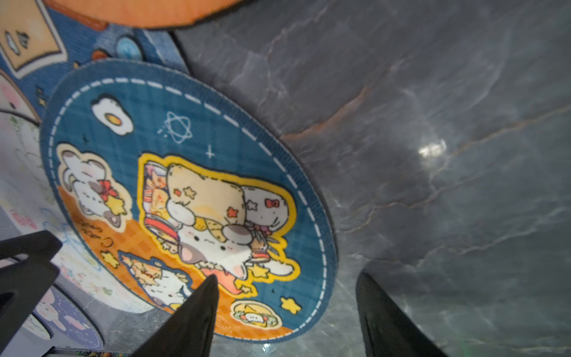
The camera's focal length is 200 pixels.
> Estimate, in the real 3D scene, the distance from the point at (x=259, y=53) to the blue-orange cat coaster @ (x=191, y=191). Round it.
6 cm
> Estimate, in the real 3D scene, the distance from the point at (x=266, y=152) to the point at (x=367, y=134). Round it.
4 cm
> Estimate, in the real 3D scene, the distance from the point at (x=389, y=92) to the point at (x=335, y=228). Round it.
5 cm
